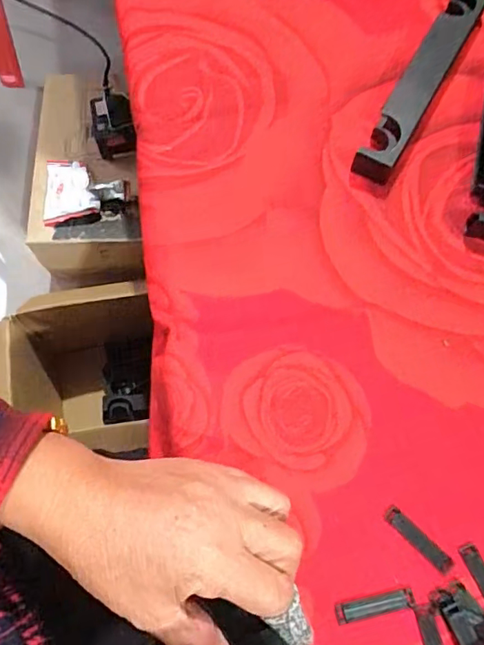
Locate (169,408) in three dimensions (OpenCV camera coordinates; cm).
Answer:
(-4.8, 5.8, 34.2)

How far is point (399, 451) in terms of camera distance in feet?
1.078

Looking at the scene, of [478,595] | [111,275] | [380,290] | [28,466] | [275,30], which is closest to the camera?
[28,466]

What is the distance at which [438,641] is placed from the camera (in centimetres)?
28.9

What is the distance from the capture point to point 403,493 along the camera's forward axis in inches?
12.57

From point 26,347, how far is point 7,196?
0.539 meters

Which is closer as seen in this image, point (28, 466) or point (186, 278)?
point (28, 466)

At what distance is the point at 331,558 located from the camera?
1.008 ft

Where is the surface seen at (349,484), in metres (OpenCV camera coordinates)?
(0.067, 0.101, 0.322)

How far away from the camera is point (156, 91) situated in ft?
1.479

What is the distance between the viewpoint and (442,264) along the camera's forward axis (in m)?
0.386

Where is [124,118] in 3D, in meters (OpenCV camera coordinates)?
(-0.177, -0.307, 0.784)

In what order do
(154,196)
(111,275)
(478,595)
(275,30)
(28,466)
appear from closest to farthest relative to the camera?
(28,466) < (478,595) < (154,196) < (275,30) < (111,275)

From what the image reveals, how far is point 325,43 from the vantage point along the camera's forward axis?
0.464m

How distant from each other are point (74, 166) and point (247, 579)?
0.705 meters

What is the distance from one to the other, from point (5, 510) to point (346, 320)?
24.2 centimetres

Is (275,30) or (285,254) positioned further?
(275,30)

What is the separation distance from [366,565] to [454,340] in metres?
0.160

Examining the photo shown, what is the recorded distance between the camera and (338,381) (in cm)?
34.9

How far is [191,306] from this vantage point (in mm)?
375

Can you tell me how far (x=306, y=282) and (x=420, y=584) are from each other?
0.207 m

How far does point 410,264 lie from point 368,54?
0.682 feet

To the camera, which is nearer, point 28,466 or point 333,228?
point 28,466
